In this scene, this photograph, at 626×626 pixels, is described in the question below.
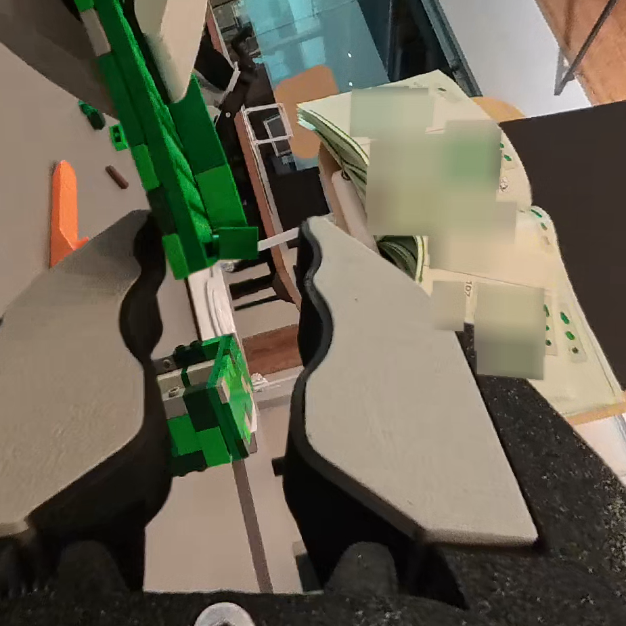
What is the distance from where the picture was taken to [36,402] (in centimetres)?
7.3

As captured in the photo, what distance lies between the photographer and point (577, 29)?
4.23 m

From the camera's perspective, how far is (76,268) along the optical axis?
3.85 inches

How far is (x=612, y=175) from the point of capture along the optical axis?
60.6cm

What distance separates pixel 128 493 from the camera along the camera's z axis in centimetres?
6.9

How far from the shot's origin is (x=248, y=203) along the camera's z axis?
1.95 metres

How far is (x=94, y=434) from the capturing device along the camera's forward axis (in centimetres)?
7.0

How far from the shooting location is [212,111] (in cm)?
58.7
